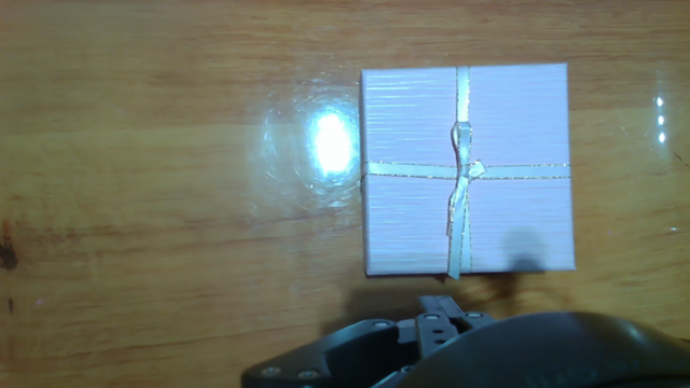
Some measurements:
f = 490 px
Question: The spot at pixel (323,72) is how far from the camera? A rough figure will do.
Answer: 0.43 m

Question: Which has the larger distance to the camera, the spot at pixel (649,269) or the spot at pixel (450,123)?
Answer: the spot at pixel (649,269)

Question: How far into the scene is the spot at pixel (289,123), counting from the camera? A rough figure will do.
Answer: 0.43 m

